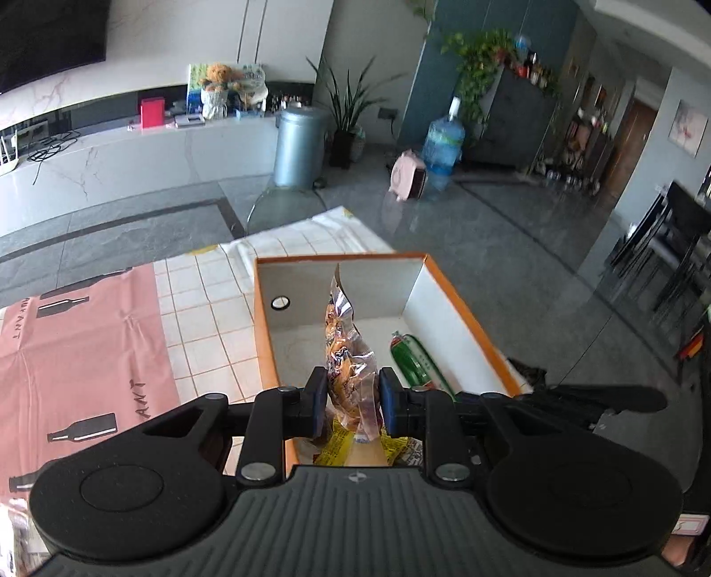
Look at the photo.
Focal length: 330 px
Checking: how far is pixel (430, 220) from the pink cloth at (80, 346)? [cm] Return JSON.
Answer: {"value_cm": 157.3}
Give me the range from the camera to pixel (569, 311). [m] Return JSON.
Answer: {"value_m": 1.344}
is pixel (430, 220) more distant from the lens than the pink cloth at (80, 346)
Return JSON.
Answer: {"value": true}
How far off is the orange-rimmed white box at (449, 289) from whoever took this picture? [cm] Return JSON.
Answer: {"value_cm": 37.3}
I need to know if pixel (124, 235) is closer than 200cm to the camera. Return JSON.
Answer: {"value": true}
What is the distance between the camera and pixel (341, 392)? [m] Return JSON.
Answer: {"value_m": 0.142}
